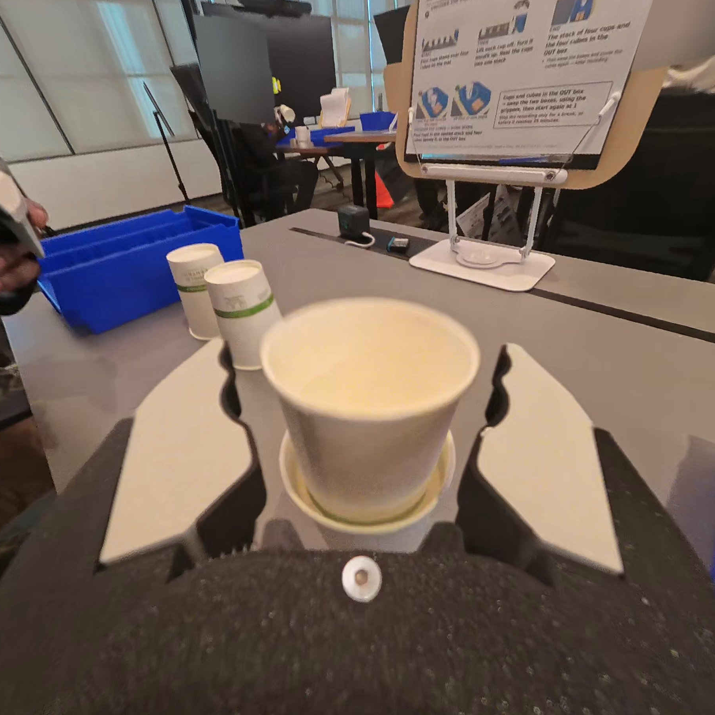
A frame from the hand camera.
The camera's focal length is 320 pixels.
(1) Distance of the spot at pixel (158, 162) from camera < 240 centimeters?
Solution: no
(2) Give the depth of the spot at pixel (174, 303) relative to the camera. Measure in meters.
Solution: 0.555 meters
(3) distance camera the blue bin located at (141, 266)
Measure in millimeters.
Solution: 488 millimeters
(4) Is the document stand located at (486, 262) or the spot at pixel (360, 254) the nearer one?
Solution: the document stand located at (486, 262)
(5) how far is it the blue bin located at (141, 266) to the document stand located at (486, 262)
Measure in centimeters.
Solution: 56.3 centimeters
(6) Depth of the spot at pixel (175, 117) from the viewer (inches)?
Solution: 171.7 inches
